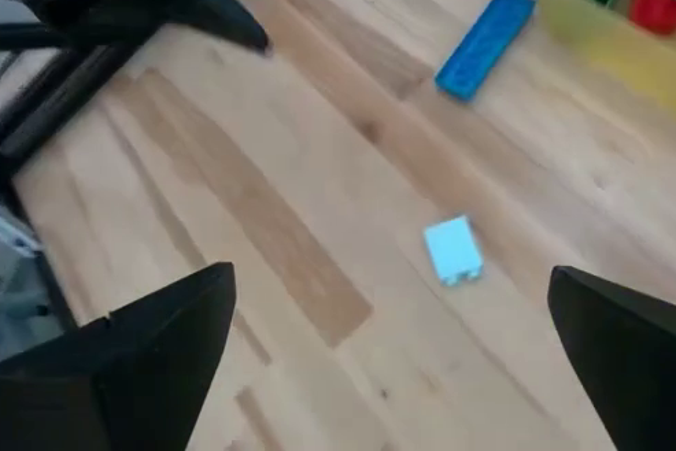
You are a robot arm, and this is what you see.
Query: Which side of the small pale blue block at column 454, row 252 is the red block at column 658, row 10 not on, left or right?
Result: Left
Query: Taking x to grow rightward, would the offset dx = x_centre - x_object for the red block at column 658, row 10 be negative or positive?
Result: Negative
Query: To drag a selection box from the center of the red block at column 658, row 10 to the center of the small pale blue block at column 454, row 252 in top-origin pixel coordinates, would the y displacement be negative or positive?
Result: Positive
